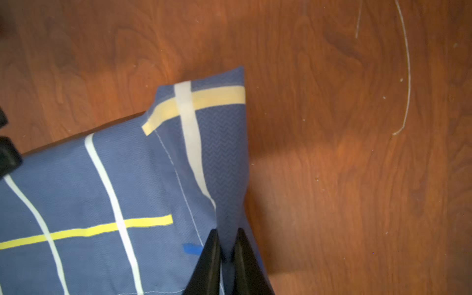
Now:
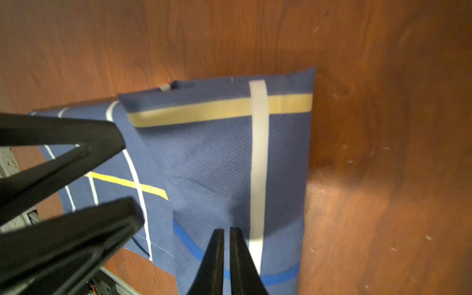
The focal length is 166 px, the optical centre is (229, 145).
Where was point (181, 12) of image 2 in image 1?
[57, 81]
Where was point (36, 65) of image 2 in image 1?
out of view
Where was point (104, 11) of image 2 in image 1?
out of view
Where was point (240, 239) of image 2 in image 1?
on the gripper
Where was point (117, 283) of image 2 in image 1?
out of view
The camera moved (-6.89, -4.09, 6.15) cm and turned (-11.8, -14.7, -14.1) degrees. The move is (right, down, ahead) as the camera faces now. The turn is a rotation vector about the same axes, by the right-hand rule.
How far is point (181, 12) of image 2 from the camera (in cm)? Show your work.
Match in image 1: (57, 81)
Lens distortion: small, but non-square pixels can throw off triangulation
Estimated depth ≈ 12.1 cm
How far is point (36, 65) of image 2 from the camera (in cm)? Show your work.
Match in image 1: out of view, so can't triangulate
Estimated depth ≈ 22.4 cm
